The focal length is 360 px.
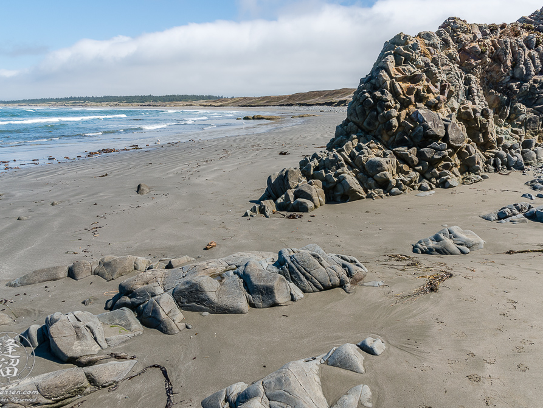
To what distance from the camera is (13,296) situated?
4843 mm

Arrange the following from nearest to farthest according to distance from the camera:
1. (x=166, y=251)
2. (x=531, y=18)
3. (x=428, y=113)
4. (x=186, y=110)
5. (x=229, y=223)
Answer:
(x=166, y=251) < (x=229, y=223) < (x=428, y=113) < (x=531, y=18) < (x=186, y=110)

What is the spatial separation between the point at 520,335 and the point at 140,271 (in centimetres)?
476

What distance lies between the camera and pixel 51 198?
31.4 feet

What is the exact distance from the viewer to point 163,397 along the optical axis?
3037mm

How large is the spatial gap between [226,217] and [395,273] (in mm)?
3912

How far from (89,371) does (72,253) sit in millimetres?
3748

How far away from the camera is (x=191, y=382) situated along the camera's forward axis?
10.5ft

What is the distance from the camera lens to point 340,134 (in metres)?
9.75

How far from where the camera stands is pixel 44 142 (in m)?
22.5

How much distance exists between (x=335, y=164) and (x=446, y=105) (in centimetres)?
348

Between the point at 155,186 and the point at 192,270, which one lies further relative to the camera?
the point at 155,186

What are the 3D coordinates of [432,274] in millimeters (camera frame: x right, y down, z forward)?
(2141, 946, 4836)

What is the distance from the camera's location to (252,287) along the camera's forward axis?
4.35m

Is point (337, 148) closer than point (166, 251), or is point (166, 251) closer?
point (166, 251)

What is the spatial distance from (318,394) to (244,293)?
5.49 feet

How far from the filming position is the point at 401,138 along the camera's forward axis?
28.8 ft

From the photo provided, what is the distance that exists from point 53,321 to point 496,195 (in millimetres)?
8650

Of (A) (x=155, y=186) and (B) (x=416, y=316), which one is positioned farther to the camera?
(A) (x=155, y=186)

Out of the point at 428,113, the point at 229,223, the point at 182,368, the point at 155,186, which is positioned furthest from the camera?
the point at 155,186

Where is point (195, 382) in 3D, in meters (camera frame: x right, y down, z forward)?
(-0.67, 1.58, 3.21)

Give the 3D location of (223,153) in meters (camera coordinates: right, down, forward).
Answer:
(-2.08, -2.19, 15.66)

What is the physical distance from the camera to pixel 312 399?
280 cm
